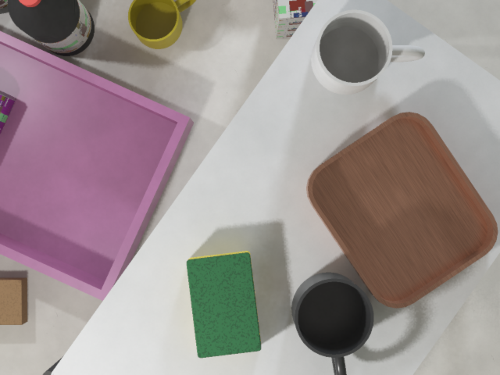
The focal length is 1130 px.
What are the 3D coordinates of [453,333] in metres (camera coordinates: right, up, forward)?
(0.322, -0.231, 1.785)

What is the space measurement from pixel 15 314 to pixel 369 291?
0.780 m

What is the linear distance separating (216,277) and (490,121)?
32.4 centimetres

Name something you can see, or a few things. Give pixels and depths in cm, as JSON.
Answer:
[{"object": "sponge", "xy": [223, 304], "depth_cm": 111.8}, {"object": "tray", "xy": [401, 210], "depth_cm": 115.4}]

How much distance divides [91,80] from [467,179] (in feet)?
2.364

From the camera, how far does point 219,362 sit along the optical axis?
1.156 m

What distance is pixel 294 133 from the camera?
115.7cm

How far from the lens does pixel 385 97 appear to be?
115.8cm

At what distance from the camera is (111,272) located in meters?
1.666

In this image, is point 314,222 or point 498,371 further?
point 498,371

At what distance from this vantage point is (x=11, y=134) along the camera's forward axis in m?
1.784

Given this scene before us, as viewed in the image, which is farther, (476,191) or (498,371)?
(498,371)

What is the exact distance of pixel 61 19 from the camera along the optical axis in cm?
154.6

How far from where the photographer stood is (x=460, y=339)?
1784mm

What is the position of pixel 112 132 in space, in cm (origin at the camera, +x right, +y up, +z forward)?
(-21.7, 8.7, 178.4)

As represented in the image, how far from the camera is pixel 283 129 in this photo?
115.8cm

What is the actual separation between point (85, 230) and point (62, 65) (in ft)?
0.904
